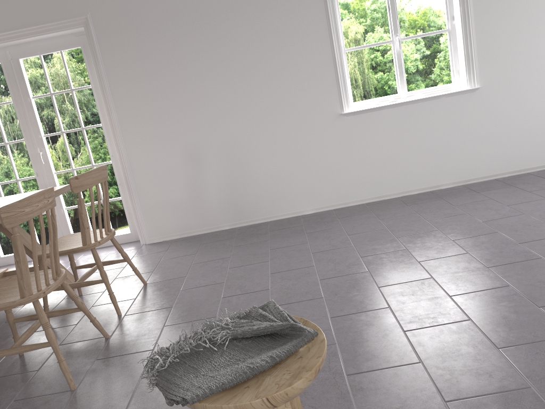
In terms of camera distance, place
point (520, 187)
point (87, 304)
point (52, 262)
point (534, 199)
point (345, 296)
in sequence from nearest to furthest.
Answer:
1. point (52, 262)
2. point (345, 296)
3. point (87, 304)
4. point (534, 199)
5. point (520, 187)

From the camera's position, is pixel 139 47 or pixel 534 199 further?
pixel 139 47

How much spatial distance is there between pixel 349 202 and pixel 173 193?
1.65 meters

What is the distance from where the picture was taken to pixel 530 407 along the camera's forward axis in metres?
1.53

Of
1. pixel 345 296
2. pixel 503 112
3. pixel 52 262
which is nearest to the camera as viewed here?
pixel 52 262

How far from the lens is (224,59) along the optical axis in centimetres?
413

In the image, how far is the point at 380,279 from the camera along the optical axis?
271 centimetres

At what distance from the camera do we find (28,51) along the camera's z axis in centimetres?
428

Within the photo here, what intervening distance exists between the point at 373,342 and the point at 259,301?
831 millimetres

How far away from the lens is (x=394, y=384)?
177 cm

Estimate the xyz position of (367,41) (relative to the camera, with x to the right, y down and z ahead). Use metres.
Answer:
(0.87, -1.48, 4.31)

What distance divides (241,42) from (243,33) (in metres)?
0.07

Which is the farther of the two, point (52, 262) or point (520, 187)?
point (520, 187)

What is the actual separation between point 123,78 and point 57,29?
0.68 m

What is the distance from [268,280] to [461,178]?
2359mm

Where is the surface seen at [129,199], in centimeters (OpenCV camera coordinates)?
(-134, -5, 443)

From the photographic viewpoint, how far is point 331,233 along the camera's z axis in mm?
3720

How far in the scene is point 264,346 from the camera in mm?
1293

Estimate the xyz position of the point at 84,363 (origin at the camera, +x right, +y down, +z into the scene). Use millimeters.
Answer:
(-956, 810, 2399)

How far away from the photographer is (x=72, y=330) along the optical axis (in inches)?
112

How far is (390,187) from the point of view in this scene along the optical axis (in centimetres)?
440

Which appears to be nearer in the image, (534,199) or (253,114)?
(534,199)

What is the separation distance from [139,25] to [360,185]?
241cm
